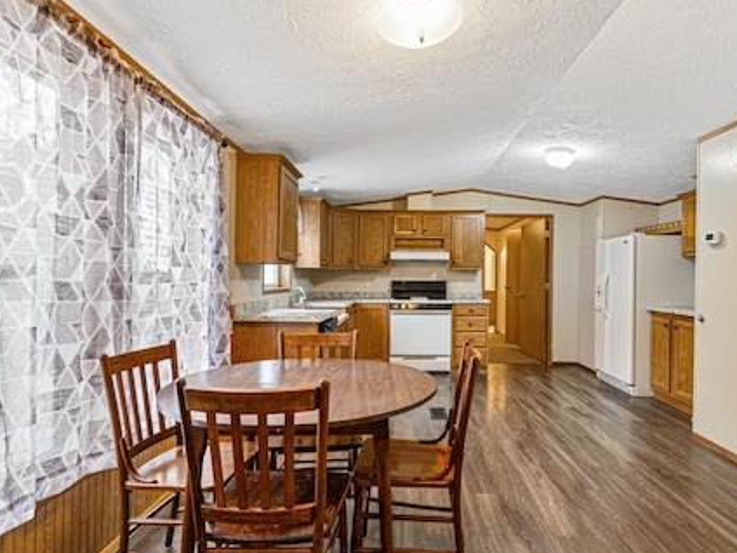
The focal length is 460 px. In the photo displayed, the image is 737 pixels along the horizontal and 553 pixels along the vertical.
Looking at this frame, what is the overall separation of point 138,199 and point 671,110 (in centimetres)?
329

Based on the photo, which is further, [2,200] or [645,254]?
[645,254]

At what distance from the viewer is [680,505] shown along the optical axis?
2.31 meters

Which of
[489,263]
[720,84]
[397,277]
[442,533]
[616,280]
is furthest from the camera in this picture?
[489,263]

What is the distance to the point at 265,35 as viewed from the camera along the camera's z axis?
80.9 inches

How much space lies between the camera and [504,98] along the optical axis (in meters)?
2.97

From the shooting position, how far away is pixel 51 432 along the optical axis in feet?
5.29

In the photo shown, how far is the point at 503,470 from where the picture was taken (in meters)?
2.79

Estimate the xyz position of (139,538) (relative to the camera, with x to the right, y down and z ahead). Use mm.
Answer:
(-1046, 1208, 2181)

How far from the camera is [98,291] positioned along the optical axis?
184 cm

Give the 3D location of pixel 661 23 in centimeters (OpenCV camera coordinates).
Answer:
(139, -120, 210)

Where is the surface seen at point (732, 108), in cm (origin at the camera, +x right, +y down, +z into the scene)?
(231, -106, 278)

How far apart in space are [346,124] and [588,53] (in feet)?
5.22

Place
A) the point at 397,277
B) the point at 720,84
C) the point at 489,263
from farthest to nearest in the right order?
the point at 489,263, the point at 397,277, the point at 720,84

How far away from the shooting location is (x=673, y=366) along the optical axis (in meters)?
4.02

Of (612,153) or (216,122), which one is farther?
(612,153)

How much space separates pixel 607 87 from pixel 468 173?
2411mm

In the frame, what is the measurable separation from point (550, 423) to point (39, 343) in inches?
137

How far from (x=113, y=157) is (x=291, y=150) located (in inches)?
76.9

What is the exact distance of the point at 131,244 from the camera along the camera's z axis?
2.08m

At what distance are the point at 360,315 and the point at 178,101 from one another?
3664 millimetres

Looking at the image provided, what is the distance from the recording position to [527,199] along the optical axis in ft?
20.4
